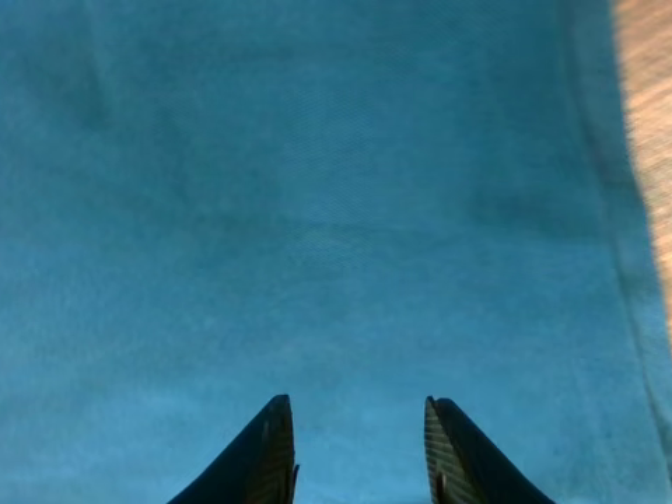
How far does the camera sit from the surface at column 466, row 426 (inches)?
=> 3.0
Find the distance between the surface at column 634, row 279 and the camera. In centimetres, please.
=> 13.6
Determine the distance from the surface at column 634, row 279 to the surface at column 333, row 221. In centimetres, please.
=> 9.7
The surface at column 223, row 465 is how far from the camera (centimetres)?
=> 6.5
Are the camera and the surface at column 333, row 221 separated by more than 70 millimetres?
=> Yes
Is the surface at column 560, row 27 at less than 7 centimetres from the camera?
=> No
